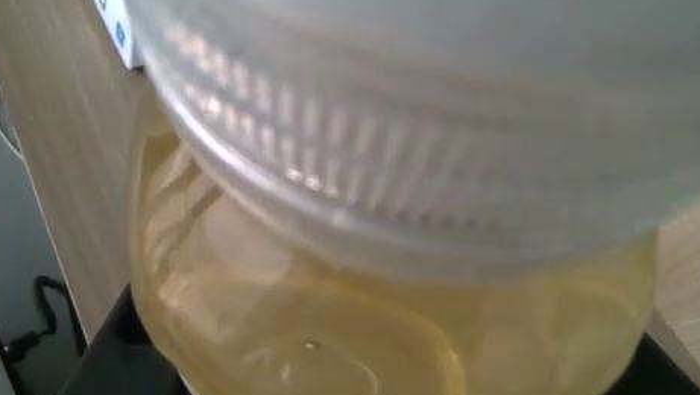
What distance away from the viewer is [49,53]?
0.396 m

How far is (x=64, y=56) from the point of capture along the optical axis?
0.402m

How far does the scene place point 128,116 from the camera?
0.398m

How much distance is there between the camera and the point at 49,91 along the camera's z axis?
1.243 feet

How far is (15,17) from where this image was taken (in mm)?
401

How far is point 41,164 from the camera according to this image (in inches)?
13.60

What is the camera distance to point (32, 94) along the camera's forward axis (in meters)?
0.371

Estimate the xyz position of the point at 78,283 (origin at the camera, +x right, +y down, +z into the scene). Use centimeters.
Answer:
(-18.1, 5.7, 31.3)

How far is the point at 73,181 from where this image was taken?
35.0cm

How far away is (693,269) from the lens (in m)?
0.441
